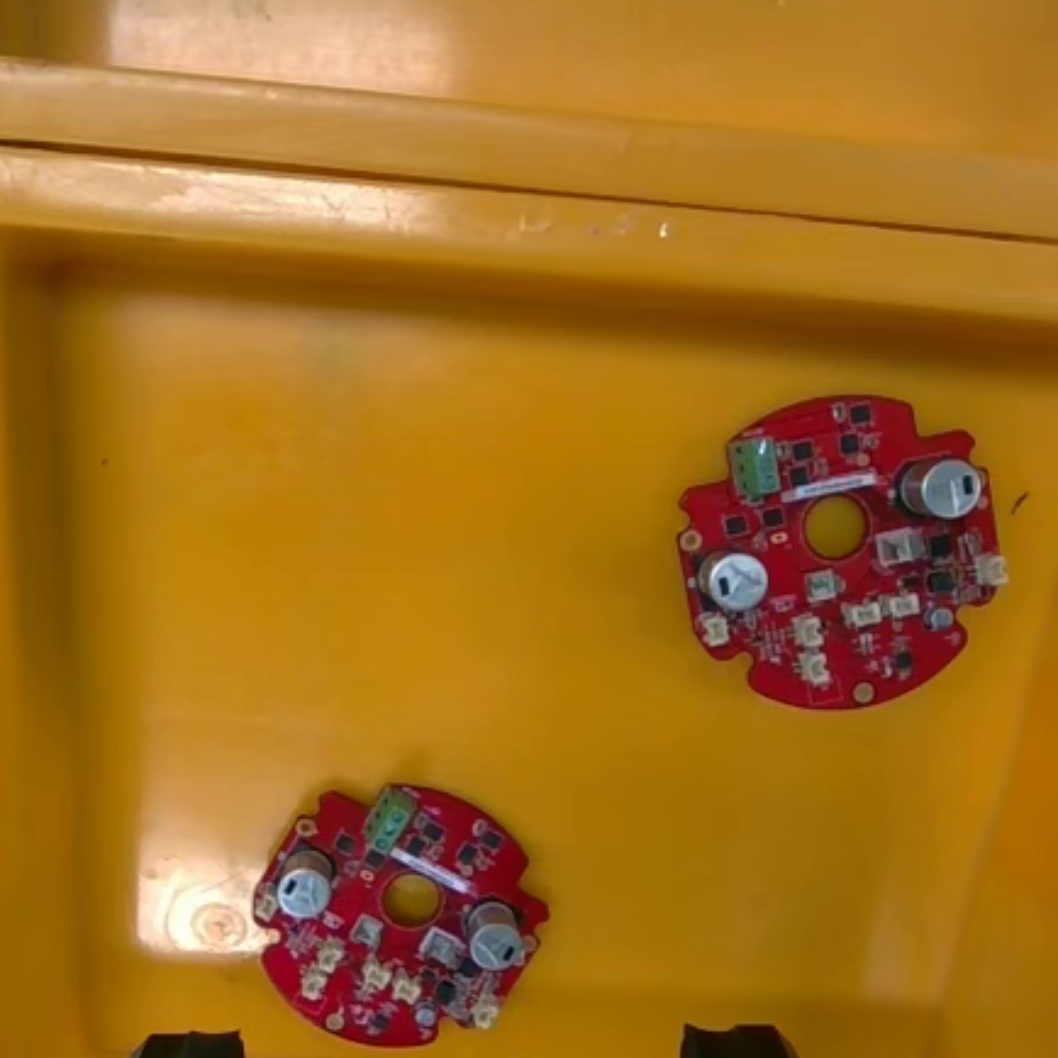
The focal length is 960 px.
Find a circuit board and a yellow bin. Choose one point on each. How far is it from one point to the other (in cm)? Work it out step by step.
Circuit board: pixel (747, 559), depth ~ 26.1 cm
Yellow bin: pixel (176, 520), depth ~ 28.2 cm
Gap in the image plane ~ 16.2 cm
Depth gap = 28.2 - 26.1 = 2.1 cm
Total distance = sqrt(gap in the image plane**2 + depth gap**2) = sqrt(16.2**2 + 2.1**2) = 16.3 cm
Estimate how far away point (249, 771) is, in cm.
30.7
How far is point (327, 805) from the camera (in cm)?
30.7
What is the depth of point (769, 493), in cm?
27.4
